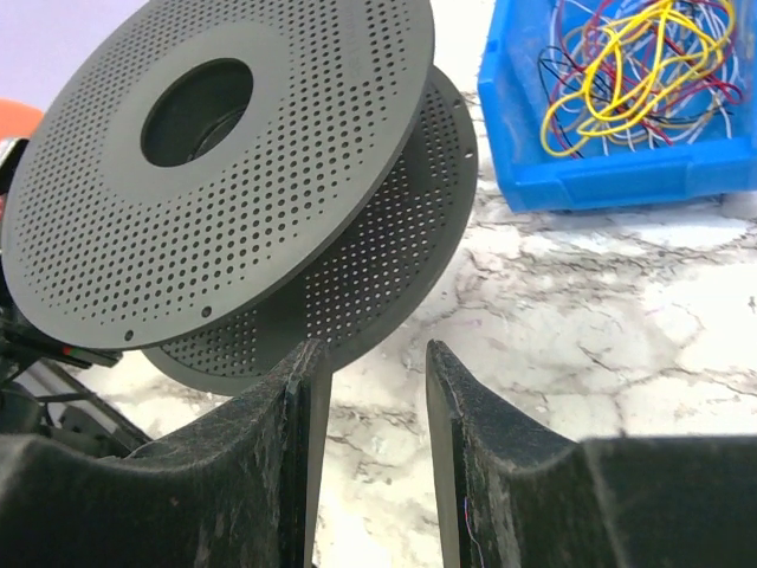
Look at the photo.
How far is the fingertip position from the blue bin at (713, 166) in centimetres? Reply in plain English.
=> The distance separating the blue bin from the fingertips is 23.8 centimeters.
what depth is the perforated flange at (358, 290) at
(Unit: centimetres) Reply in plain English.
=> The perforated flange at (358, 290) has a depth from the camera of 21.1 centimeters.
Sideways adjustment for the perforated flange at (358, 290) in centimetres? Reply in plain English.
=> Compared with the fingertips, the perforated flange at (358, 290) sits off to the side by 0.9 centimeters left.
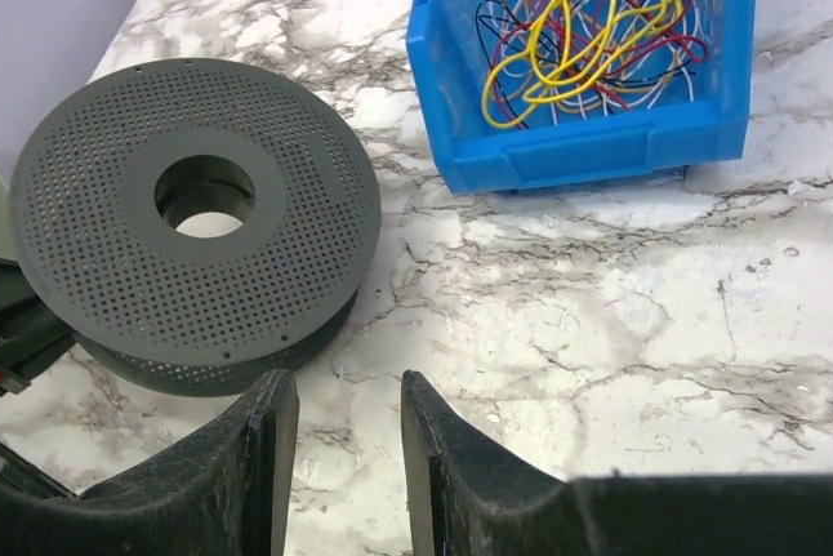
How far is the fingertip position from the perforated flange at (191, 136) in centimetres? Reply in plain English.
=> The distance separating the perforated flange at (191, 136) from the fingertips is 23.2 centimeters.
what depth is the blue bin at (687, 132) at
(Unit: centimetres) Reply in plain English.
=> The blue bin has a depth from the camera of 26.6 centimeters.
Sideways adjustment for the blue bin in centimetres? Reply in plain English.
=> Compared with the fingertips, the blue bin sits off to the side by 16.0 centimeters right.
